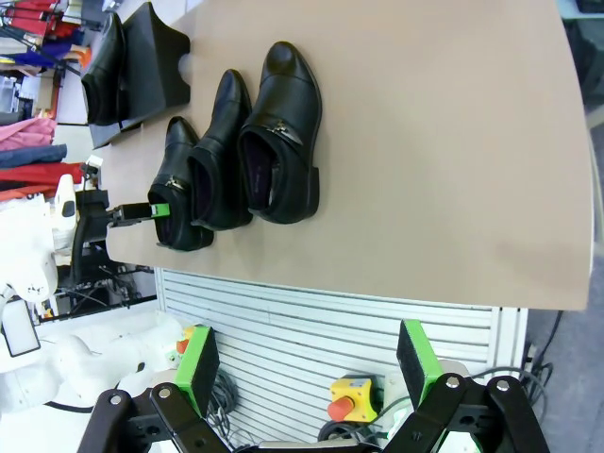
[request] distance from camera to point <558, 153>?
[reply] about 0.287 metres
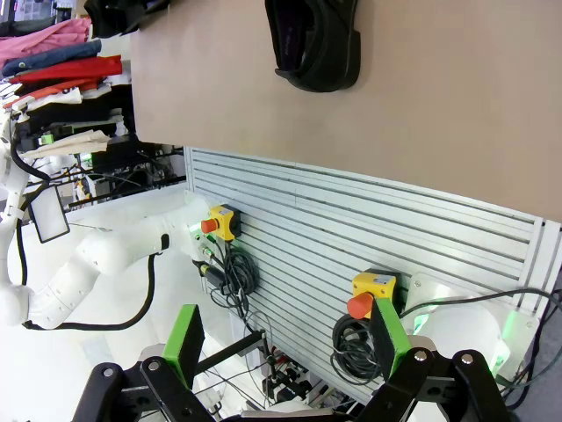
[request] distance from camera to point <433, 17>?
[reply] about 0.260 metres
